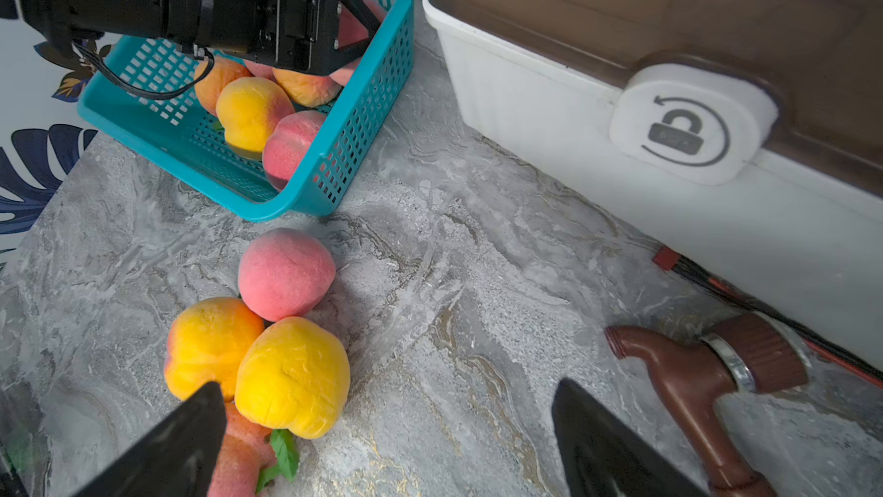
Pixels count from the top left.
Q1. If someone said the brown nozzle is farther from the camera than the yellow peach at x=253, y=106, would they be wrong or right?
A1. Wrong

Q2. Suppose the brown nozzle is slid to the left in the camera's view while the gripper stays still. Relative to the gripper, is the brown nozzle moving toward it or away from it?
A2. Toward it

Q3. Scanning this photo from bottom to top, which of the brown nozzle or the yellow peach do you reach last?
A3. The yellow peach

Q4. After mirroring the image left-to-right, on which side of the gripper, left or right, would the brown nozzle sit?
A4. Left

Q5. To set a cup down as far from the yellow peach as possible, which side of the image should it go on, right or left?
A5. Right

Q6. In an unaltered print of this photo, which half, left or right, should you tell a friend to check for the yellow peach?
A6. Left

